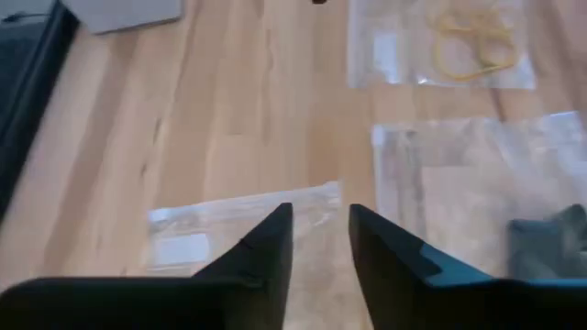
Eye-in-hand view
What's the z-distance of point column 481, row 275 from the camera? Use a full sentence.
The distance from the camera to point column 481, row 275 is 6.0cm.
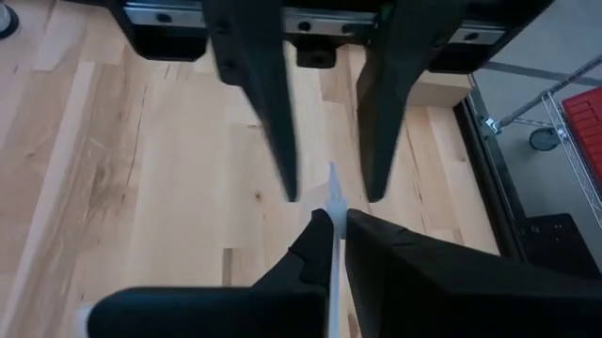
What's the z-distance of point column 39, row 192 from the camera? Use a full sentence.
The distance from the camera to point column 39, row 192 is 29.8cm.
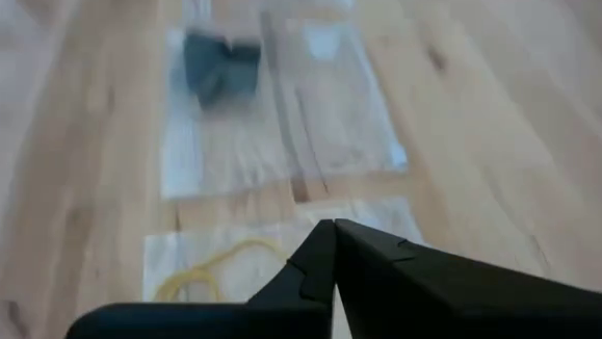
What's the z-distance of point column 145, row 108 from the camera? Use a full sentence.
The distance from the camera to point column 145, row 108 is 23.6cm.
